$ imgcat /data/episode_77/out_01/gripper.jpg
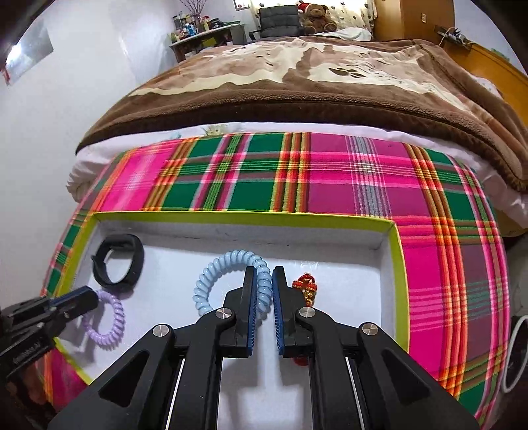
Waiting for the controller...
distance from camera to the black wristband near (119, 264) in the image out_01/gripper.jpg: 0.158 m
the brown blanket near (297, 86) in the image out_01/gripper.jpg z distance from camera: 0.400 m
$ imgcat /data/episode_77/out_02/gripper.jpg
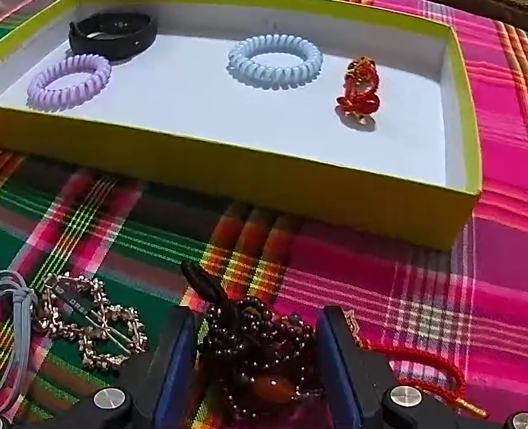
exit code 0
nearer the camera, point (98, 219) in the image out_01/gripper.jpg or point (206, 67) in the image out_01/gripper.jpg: point (98, 219) in the image out_01/gripper.jpg
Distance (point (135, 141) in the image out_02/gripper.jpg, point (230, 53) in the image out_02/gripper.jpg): 0.104 m
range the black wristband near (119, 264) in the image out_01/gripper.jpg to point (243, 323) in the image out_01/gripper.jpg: 0.157 m
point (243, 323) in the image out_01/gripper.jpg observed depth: 0.073 m
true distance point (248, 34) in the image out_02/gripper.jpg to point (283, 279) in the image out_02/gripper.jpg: 0.184 m
